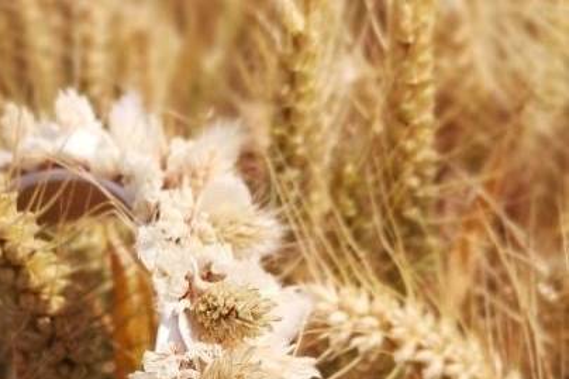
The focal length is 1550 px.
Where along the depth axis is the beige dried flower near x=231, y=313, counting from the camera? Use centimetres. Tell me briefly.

42.2 centimeters.

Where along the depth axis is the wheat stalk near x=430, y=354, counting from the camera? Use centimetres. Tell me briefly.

47.1 centimeters.

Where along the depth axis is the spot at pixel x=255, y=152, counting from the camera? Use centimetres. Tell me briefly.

53.1 centimeters.

